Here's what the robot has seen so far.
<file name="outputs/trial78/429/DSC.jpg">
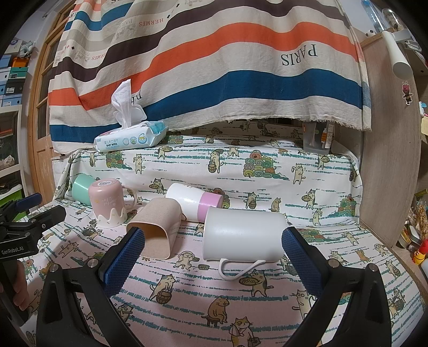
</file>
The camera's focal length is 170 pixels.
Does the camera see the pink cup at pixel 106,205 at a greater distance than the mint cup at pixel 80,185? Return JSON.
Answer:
{"result": false}
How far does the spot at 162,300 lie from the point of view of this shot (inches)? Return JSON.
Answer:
{"result_in": 6.1}
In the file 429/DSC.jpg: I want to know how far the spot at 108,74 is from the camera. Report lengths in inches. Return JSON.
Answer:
{"result_in": 13.7}
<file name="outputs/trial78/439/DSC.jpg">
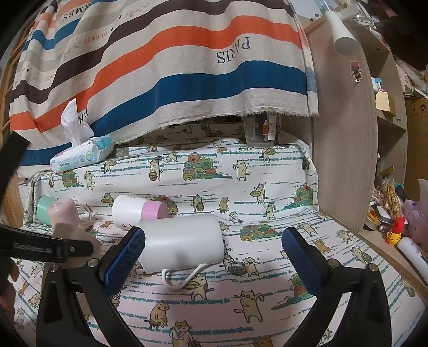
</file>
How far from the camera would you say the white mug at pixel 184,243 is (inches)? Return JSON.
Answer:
{"result_in": 7.6}
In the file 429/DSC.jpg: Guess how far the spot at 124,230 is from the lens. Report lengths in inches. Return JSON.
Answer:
{"result_in": 11.7}
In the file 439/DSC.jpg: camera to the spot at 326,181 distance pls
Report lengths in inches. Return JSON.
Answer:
{"result_in": 13.4}
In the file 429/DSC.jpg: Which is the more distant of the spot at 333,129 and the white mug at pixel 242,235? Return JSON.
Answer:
{"result": "spot at 333,129"}
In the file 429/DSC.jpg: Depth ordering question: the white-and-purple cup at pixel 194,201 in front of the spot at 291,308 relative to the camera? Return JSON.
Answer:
{"result": false}
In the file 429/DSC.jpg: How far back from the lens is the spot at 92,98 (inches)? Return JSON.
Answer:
{"result_in": 15.0}
